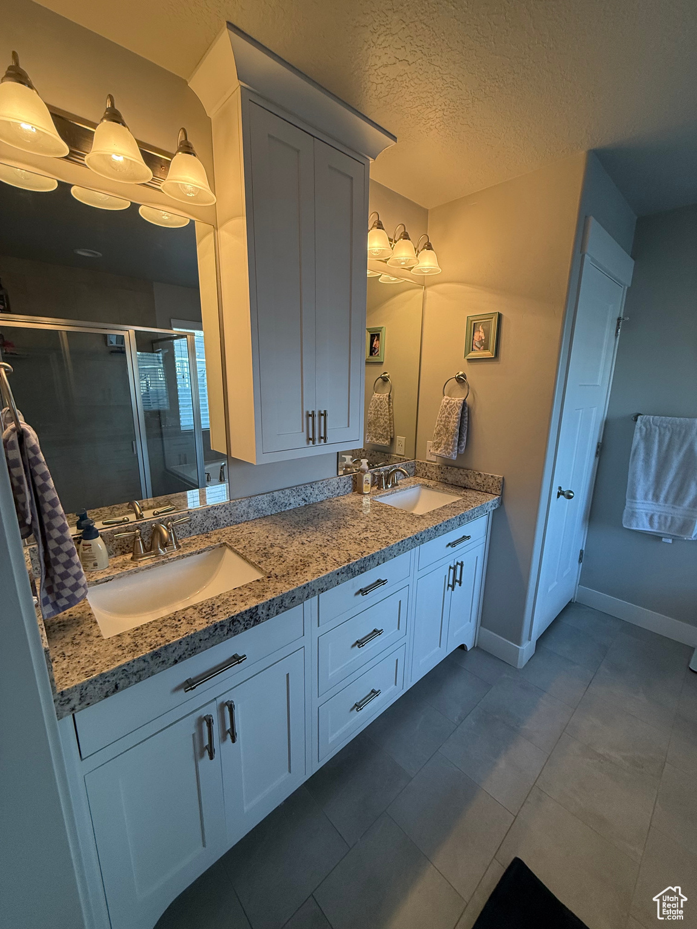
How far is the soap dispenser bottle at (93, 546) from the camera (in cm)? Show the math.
Opposite edges: (87, 520), (102, 569)
Actual span ≈ 15.6 cm
Span in the image = √((102 - 87)² + (569 - 520)²) = 51 px
Focal length ≈ 360 px
Distance from the camera = focal length × actual span / span in the image = 360 × 15.6 / 51 = 110.1 cm
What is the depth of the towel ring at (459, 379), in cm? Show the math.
Opposite edges: (464, 372), (464, 398)
Actual span ≈ 14.9 cm
Span in the image = 398 - 372 = 26 px
Distance from the camera = focal length × actual span / span in the image = 360 × 14.9 / 26 = 206.3 cm
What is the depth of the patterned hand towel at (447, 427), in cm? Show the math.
Opposite edges: (456, 397), (446, 458)
Actual span ≈ 34.1 cm
Span in the image = √((456 - 446)² + (458 - 397)²) = 62 px
Distance from the camera = focal length × actual span / span in the image = 360 × 34.1 / 62 = 198.0 cm
